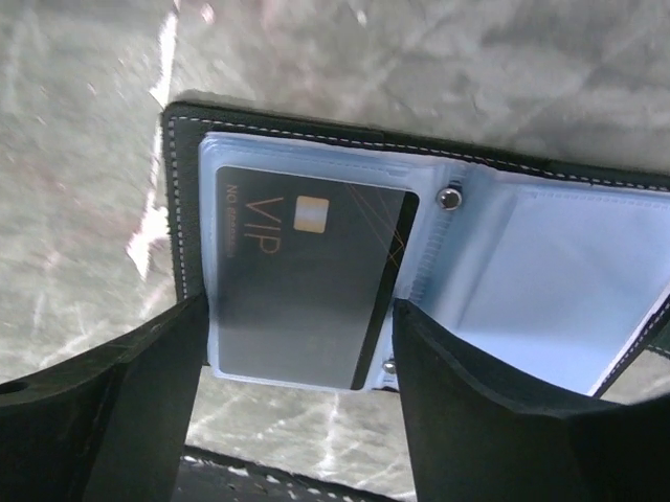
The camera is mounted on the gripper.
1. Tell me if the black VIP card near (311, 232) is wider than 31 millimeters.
yes
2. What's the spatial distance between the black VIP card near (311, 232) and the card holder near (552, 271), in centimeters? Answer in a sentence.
Going straight from the black VIP card near (311, 232) to the card holder near (552, 271) covers 7.0 centimeters.
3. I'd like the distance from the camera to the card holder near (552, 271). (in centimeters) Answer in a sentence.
The card holder near (552, 271) is at a depth of 12.9 centimeters.
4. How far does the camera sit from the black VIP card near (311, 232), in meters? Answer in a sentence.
Looking through the camera, the black VIP card near (311, 232) is about 0.131 meters away.
